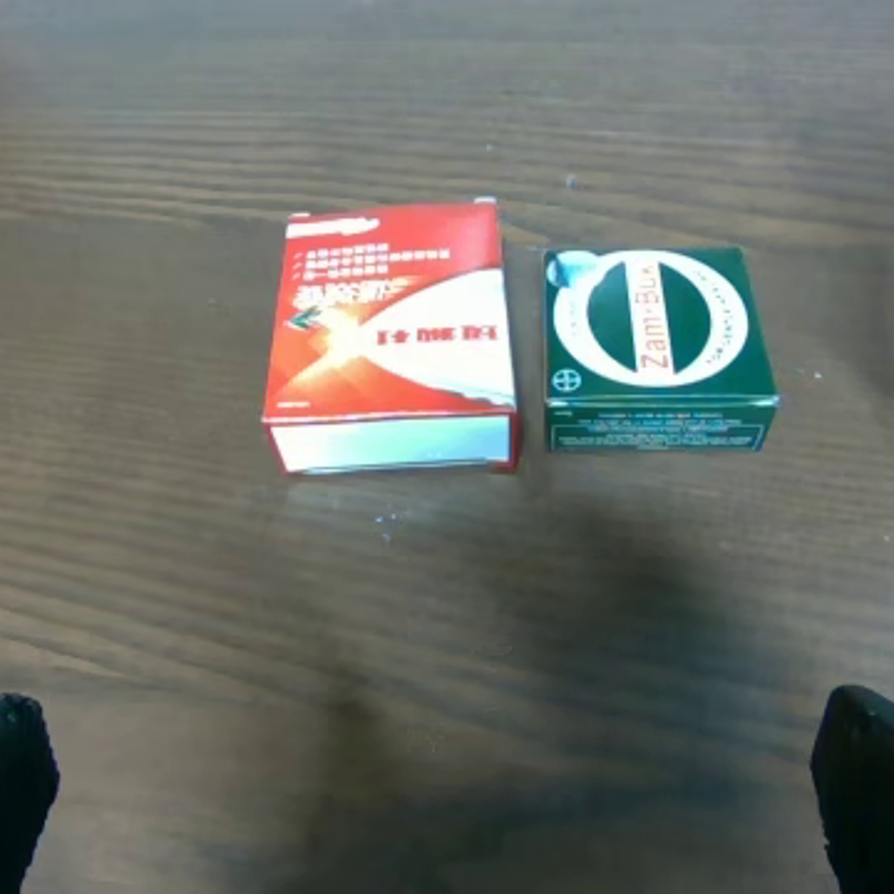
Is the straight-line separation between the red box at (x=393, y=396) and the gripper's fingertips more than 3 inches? yes
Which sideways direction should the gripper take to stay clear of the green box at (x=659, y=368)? left
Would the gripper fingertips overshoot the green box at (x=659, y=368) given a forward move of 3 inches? no
